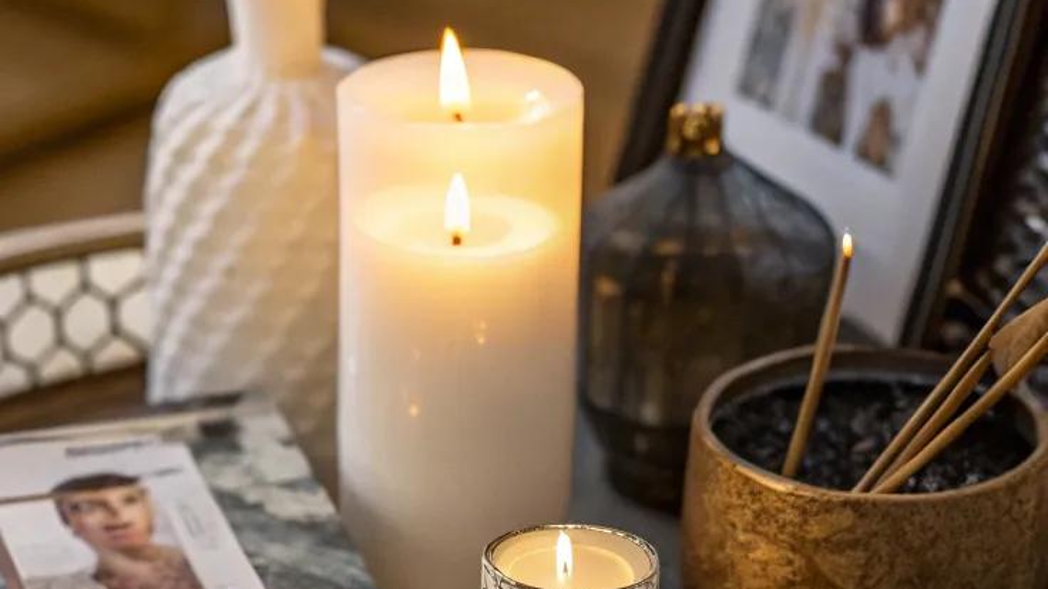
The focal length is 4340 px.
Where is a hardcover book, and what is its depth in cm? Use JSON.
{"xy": [91, 568], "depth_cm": 121.5}
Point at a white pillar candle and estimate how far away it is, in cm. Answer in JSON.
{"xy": [454, 312], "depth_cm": 123.8}
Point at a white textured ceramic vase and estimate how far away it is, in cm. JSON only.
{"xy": [252, 201], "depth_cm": 131.5}
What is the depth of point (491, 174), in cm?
126.3
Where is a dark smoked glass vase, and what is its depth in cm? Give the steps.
Pixel: (688, 295)
Edge pixels: (618, 487), (724, 115)
Apparent size = sqrt((724 - 618)^2 + (487 - 115)^2) = 387 px
Real size: about 11.6 cm
Depth = focal length * real size / apparent size = 4340 * 11.6 / 387 = 130.1 cm
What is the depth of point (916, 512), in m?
1.173
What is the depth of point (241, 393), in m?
1.330
